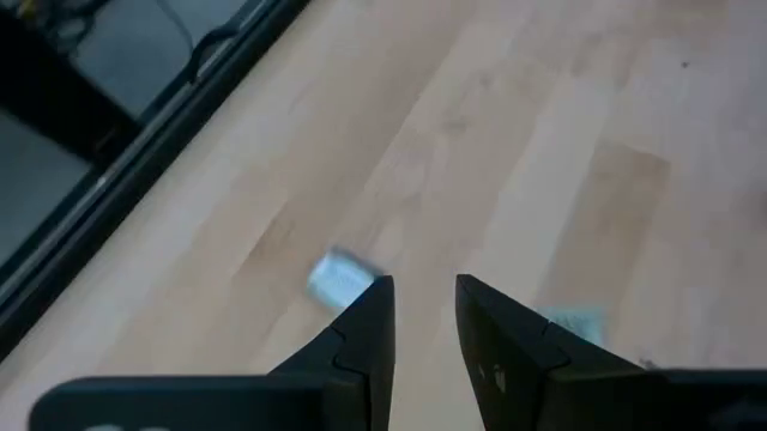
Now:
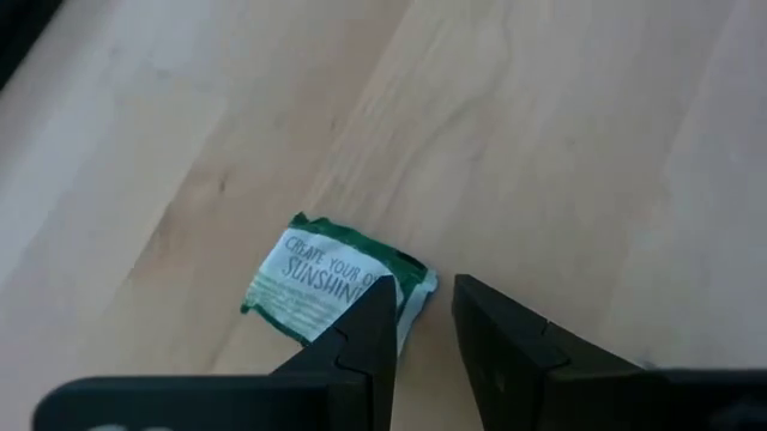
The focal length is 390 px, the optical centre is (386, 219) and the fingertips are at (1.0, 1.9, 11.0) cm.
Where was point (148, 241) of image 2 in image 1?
[248, 255]
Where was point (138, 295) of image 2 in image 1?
[239, 289]
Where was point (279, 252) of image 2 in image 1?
[319, 263]
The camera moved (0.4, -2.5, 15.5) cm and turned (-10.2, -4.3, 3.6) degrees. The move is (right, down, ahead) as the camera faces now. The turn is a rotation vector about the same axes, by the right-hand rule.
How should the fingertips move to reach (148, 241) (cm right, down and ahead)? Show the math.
Match in image 1: (248, 255)
Lens distortion: small
Without the rotation = (248, 255) rotated by (10.2, 4.3, -3.6) degrees = (281, 193)
Disparity in x = 281 - 148 = 133 px
Pixels from centre = 281 - 386 = -105 px
Depth = (focal length * move right - pixels from centre * move ahead) / disparity = (390 * 0.4 - (-105) * 15.5) / 133 = (156 - (-1627.5)) / 133 = 1783.5 / 133 = 13.4 cm
Right of the camera ~ -8.3 cm
Down from the camera ~ 0.8 cm
From the fingertips = (right, down, depth) - fingertips = (-8.3, 0.8, 13.4) - (1.0, 1.9, 11.0) = (-9.3, -1.1, 2.4) cm
If I closed now, would that point be between the fingertips? no
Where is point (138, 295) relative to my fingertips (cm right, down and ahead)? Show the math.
Match in image 1: (239, 289)
Lens distortion: small
Without the rotation = (239, 289) rotated by (10.2, 4.3, -3.6) degrees = (276, 226)
Disparity in x = 276 - 138 = 138 px
Pixels from centre = 276 - 386 = -110 px
Depth = (focal length * move right - pixels from centre * move ahead) / disparity = (390 * 0.4 - (-110) * 15.5) / 138 = (156 - (-1705)) / 138 = 1861 / 138 = 13.5 cm
Right of the camera = (x - centre x) * depth / focal length = (138 - 386) * 13.5 / 390 = -8.6 cm
Down from the camera = (y - centre y) * depth / focal length = (295 - 219) * 13.5 / 390 = 2.6 cm
From the fingertips = (right, down, depth) - fingertips = (-8.6, 2.6, 13.5) - (1.0, 1.9, 11.0) = (-9.6, 0.7, 2.5) cm
If I closed now, would that point be between the fingertips? no
